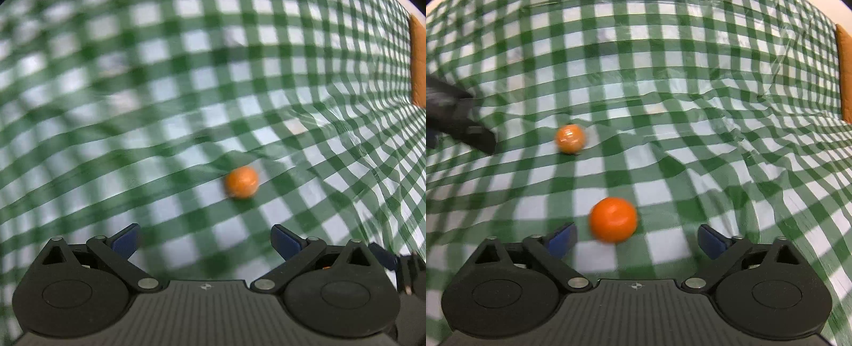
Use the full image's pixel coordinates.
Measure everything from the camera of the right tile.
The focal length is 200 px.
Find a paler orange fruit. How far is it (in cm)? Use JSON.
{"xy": [570, 139], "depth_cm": 23.7}
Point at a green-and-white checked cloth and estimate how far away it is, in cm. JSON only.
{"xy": [666, 80], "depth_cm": 34.0}
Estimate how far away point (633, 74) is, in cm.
33.0
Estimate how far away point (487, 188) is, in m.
0.198
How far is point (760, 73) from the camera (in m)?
0.353
